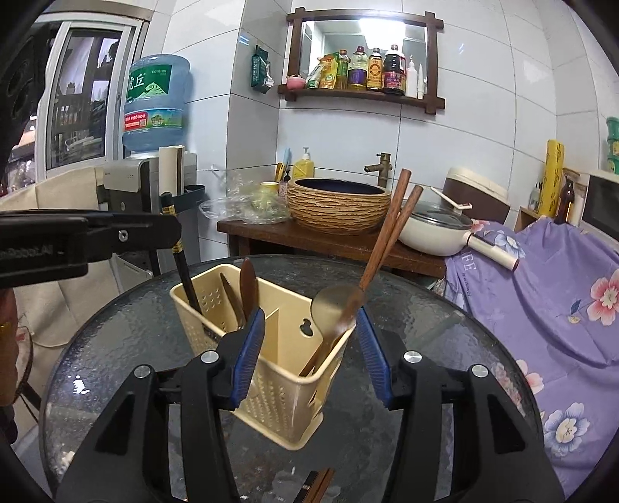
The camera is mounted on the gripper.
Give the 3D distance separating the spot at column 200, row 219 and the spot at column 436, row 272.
They're about 915 mm apart.
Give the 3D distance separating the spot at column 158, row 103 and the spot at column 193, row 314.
They're about 838 mm apart.
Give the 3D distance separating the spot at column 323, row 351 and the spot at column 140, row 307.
They're about 383 mm apart.
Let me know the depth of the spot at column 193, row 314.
Somewhere near 159 mm.
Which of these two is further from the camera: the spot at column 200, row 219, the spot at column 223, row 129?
Probably the spot at column 200, row 219.
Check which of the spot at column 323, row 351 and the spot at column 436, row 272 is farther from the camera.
The spot at column 436, row 272, by depth.
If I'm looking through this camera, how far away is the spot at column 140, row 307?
Its depth is about 356 mm.
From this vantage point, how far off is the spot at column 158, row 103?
Approximately 593 mm.
